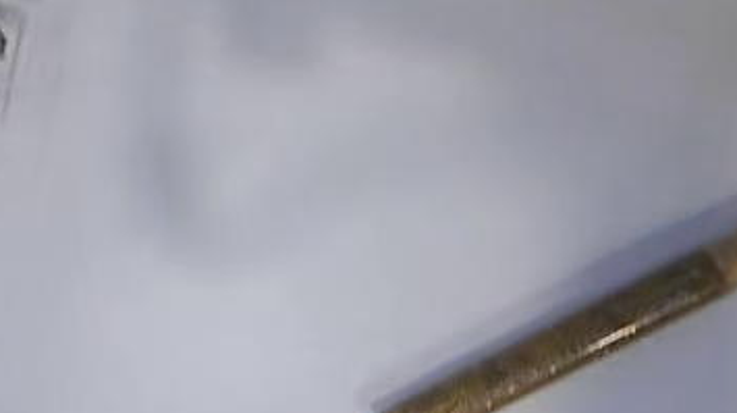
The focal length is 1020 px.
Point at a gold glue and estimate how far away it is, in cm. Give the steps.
Pixel: (609, 320)
Opposite edges: (598, 301), (622, 348)
Apparent span = √((622 − 598)² + (348 − 301)²) = 53 px
True span ≈ 1.3 cm
Depth = focal length × true span ÷ apparent span = 1020 × 1.3 ÷ 53 = 25.0 cm
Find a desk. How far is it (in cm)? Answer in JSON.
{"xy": [306, 75], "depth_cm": 26.2}
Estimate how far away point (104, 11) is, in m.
0.26
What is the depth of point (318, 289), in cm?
27.5
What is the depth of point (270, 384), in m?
0.28
